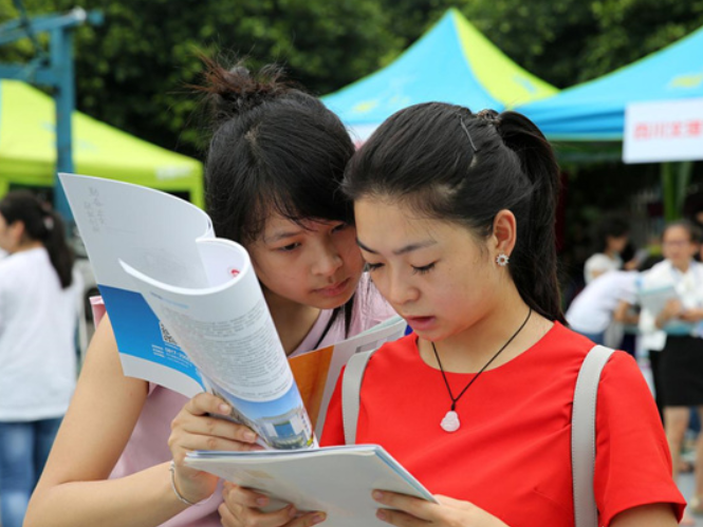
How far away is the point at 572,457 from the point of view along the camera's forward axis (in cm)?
140

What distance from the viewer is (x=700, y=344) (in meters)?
6.14

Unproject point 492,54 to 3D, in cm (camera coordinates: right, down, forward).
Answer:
(126, -188, 890)

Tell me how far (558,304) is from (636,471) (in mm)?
405

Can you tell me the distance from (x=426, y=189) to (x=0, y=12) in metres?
15.8

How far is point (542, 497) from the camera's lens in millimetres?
1401

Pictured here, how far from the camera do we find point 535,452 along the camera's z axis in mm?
1419

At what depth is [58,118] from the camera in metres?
8.32

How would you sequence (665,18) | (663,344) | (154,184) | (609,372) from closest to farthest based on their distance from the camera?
(609,372) < (663,344) < (154,184) < (665,18)

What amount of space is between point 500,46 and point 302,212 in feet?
52.6

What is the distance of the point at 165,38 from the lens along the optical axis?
16.9 meters

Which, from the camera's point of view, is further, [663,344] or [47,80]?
[47,80]

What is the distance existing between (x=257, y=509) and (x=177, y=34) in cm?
1610

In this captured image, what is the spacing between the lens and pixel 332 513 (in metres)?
1.44

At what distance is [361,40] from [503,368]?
1640 cm

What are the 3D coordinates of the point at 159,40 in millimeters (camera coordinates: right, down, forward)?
(-3250, -3768, 16768)

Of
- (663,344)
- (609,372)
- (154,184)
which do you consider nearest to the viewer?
(609,372)

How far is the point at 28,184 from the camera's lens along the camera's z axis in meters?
9.27

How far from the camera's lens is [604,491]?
1369 mm

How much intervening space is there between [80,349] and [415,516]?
15.8ft

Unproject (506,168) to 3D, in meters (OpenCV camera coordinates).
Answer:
(0.25, -0.15, 1.57)

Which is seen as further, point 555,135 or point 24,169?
point 24,169

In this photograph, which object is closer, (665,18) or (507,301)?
(507,301)
